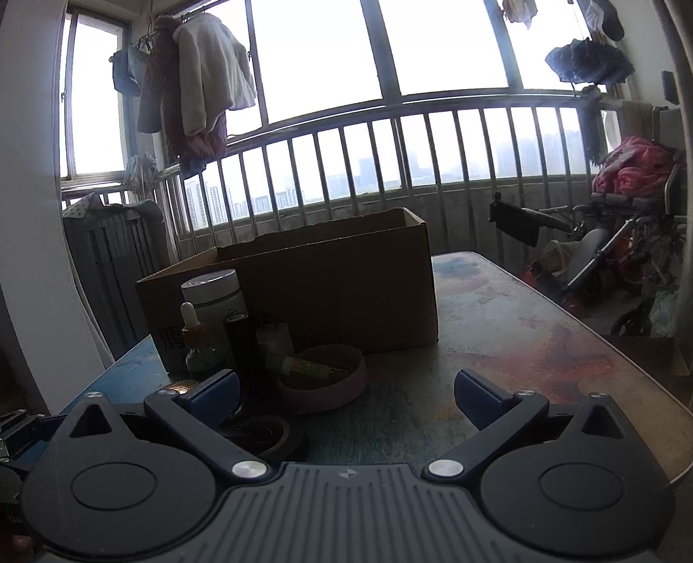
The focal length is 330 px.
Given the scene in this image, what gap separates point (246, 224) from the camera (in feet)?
5.865

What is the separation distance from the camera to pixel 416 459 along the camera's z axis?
0.165 metres

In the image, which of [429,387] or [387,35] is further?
[387,35]

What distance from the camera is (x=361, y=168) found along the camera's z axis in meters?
1.593

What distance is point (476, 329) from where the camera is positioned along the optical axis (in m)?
0.299

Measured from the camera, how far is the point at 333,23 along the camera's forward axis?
4.850 ft

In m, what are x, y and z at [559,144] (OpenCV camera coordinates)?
(1.026, -0.673, 1.288)

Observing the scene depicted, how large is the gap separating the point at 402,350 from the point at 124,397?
28.8cm

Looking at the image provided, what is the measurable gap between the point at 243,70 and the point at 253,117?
39.0 cm

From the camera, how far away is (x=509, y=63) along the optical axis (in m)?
1.353

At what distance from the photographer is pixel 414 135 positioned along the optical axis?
148.0 cm

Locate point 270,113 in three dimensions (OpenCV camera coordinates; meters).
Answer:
(-0.429, -0.953, 1.703)

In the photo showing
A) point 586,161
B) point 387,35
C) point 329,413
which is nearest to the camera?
point 329,413

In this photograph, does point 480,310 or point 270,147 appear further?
point 270,147

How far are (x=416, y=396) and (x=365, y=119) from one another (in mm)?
1519

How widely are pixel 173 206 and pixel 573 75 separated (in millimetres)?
2226

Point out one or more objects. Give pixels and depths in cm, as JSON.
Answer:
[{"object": "green stick", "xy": [313, 368], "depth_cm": 24.7}, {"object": "tape roll", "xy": [265, 435], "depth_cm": 19.7}, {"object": "open cardboard box", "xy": [315, 282], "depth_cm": 27.2}, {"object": "table", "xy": [531, 345], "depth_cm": 24.8}]

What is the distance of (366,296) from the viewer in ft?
0.904
